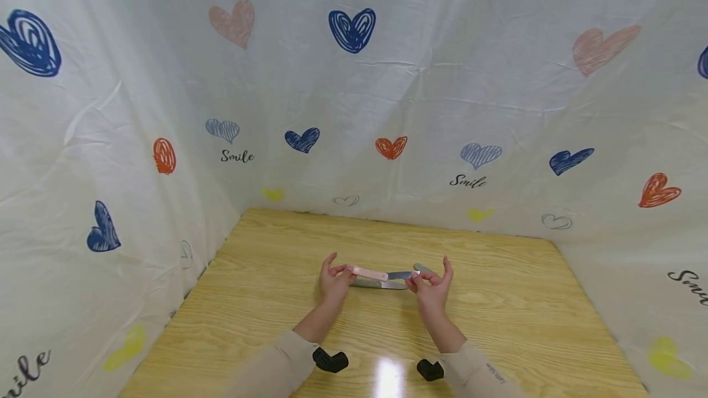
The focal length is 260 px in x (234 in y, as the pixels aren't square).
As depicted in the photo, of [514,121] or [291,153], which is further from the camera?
[291,153]

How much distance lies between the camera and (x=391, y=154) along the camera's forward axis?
1.998 ft

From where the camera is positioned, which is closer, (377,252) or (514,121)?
(514,121)

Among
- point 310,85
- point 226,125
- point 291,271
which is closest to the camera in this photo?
point 310,85

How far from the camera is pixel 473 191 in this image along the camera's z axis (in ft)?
2.239

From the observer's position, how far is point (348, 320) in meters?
0.597

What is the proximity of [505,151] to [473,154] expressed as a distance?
65 millimetres

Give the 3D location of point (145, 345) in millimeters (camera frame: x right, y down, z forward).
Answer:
(-419, 322, 509)

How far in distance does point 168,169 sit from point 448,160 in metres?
0.615

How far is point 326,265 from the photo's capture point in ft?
1.957

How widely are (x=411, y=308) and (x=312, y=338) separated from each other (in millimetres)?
282

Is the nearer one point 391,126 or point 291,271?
point 391,126

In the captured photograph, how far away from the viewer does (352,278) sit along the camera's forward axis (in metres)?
0.591

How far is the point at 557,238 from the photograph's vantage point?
824 mm

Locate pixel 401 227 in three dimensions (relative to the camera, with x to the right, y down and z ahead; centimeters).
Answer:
(14.8, 10.5, 84.8)

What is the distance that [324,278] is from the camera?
1.885 ft

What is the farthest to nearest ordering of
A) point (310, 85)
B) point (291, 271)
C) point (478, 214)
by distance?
1. point (478, 214)
2. point (291, 271)
3. point (310, 85)

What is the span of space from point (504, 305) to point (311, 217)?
0.611 metres

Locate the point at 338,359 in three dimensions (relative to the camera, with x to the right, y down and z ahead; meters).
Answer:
(-0.030, 0.304, 0.437)

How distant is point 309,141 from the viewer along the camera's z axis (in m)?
0.614

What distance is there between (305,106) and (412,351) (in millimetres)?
634

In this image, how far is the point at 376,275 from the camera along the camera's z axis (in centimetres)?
60.0

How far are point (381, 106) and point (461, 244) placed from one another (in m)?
0.548
